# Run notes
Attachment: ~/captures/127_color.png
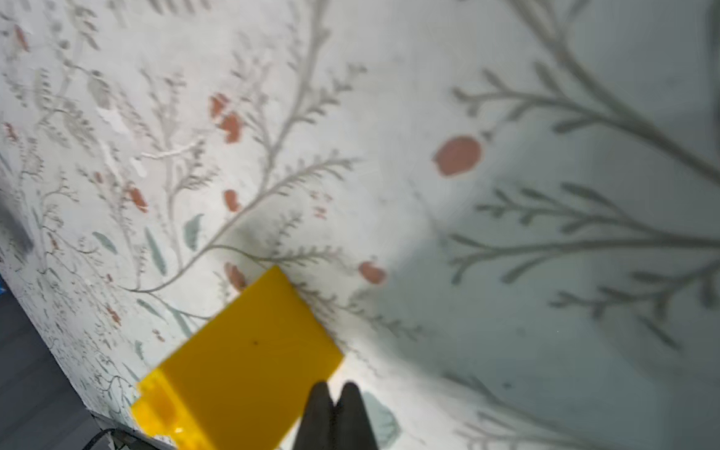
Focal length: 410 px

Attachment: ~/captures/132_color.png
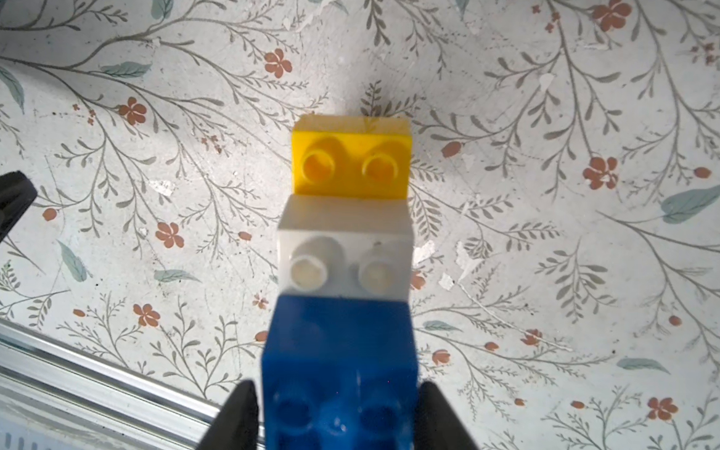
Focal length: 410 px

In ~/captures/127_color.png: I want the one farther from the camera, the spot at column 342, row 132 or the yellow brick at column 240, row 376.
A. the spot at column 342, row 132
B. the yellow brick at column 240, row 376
B. the yellow brick at column 240, row 376
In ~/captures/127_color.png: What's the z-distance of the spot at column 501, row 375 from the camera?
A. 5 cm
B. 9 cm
B. 9 cm
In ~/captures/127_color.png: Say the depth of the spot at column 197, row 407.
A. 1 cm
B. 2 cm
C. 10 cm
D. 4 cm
C. 10 cm
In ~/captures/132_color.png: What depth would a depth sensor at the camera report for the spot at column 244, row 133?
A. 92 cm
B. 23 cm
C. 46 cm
B. 23 cm
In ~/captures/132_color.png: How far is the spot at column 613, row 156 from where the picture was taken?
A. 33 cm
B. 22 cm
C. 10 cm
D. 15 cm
B. 22 cm
